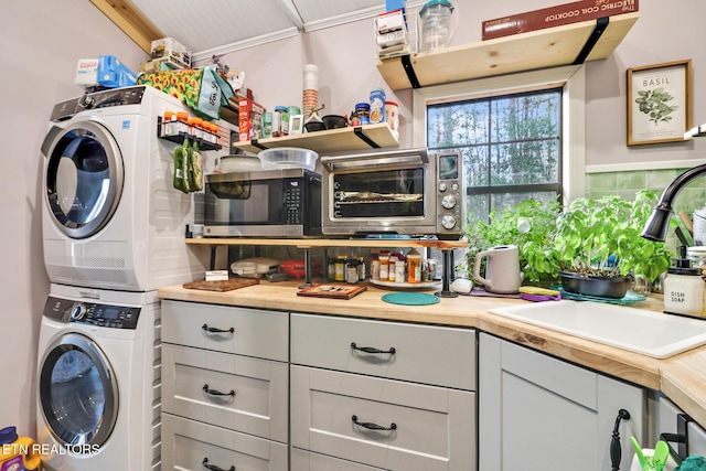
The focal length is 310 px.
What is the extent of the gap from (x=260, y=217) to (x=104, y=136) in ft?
2.59

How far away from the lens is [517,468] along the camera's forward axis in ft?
2.98

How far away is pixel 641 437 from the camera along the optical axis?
2.10 ft

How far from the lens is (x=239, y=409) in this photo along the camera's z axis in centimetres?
130

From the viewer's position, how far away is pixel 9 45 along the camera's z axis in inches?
63.6

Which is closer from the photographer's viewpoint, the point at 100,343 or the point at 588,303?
the point at 588,303

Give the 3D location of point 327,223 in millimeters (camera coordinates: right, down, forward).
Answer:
(-125, -59, 1507)

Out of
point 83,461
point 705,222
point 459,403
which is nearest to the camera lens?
point 459,403

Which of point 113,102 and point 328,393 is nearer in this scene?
point 328,393

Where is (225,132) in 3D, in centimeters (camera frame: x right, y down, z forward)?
(-84, -68, 206)

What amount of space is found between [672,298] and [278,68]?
91.9 inches

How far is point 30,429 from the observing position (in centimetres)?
171

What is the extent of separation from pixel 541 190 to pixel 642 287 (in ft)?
2.12

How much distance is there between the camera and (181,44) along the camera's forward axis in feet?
7.49

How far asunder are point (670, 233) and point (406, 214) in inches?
47.6

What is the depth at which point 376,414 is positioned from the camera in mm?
1104

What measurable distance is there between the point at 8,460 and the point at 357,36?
2850 mm

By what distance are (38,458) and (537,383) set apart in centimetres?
232

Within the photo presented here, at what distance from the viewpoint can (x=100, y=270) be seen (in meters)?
1.48

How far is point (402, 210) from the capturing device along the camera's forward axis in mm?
1400

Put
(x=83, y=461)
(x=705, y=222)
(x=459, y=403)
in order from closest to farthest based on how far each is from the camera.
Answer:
(x=459, y=403) < (x=705, y=222) < (x=83, y=461)

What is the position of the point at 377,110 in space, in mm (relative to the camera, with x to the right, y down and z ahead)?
(129, -647, 1622)

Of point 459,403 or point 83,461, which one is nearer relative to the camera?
point 459,403
